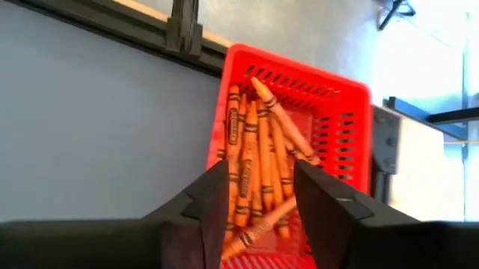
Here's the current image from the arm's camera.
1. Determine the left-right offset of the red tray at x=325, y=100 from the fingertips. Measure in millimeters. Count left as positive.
-60
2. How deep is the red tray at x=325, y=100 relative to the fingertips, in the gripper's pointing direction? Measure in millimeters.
99
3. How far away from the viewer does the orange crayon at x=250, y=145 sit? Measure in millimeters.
178
